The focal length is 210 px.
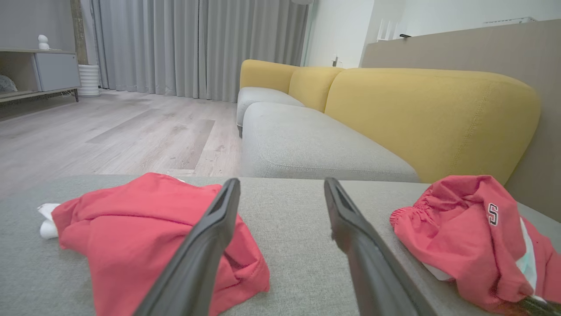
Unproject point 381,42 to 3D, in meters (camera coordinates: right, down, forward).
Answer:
(0.728, -0.896, 1.507)

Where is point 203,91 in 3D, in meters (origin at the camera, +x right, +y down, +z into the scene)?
(-1.190, -1.175, 3.305)

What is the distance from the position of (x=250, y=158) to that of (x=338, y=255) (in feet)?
1.753

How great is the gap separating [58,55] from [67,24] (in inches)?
28.44

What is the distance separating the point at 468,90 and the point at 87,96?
3392 mm

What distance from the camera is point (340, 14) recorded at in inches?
82.96

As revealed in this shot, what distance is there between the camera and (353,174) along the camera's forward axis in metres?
0.644

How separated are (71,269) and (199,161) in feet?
3.795

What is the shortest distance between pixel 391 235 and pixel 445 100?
0.650 metres

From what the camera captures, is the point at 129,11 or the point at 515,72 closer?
the point at 515,72

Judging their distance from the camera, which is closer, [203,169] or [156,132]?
[203,169]

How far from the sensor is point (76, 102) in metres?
2.148

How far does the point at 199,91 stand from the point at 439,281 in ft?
11.868

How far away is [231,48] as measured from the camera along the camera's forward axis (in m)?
3.135

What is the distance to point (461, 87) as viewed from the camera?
0.657 meters

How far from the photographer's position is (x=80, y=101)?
85.91 inches

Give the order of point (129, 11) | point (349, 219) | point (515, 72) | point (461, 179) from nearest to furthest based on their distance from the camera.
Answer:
point (349, 219)
point (461, 179)
point (515, 72)
point (129, 11)

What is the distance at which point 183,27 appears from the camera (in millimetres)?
2915

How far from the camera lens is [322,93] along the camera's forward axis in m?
1.659

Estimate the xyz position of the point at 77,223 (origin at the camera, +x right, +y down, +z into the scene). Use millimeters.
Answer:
(-170, 46, 172)

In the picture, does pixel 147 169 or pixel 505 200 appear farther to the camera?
pixel 147 169

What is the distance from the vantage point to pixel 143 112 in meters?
2.136

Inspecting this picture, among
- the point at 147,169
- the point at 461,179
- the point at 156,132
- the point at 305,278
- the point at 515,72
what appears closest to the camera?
the point at 305,278
